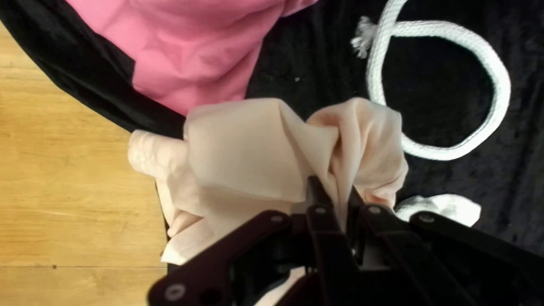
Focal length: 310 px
Question: depth from camera for point <385, 167>
Measure in inches.
Answer: 6

Question: is point <369, 38> more distant from the lens than point <19, 235>
Return a boolean.
Answer: false

Question: Please report the distance between the lens and point <334, 140>. Measure in inches.
Answer: 6

Question: Give me the range from the camera to point <32, 149>. Measure in inches.
Answer: 12

